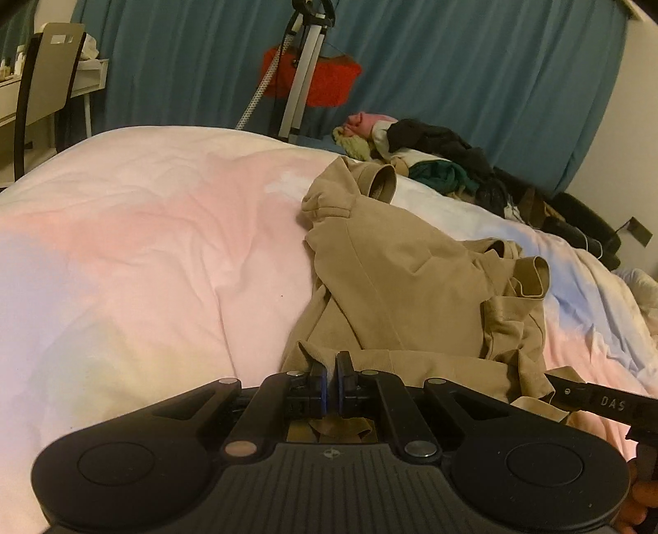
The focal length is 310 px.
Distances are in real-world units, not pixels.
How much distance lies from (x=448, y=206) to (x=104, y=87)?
5.566 feet

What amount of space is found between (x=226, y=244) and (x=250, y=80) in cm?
133.6

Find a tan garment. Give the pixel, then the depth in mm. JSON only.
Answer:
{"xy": [395, 288], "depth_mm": 195}

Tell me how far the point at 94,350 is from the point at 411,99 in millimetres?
1580

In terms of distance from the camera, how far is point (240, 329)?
0.590ft

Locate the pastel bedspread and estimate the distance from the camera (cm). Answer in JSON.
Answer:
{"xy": [144, 247], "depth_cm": 19.7}

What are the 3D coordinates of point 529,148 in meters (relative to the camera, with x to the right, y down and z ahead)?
(1.168, -0.819, 1.404)

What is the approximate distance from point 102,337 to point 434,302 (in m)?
0.210

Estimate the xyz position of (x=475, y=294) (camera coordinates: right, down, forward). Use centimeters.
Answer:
(11.4, 0.6, 22.4)

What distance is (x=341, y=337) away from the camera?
169mm

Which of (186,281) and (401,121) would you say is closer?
(186,281)

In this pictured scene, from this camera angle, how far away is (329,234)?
22.3 cm

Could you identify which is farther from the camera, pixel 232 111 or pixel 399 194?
pixel 232 111

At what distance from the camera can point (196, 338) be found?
0.543 feet

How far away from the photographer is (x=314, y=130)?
1349 millimetres

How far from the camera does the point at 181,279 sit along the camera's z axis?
0.193 metres

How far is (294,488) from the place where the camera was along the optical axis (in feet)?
0.162

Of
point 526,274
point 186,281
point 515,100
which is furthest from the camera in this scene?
point 515,100

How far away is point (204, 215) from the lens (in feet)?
0.820
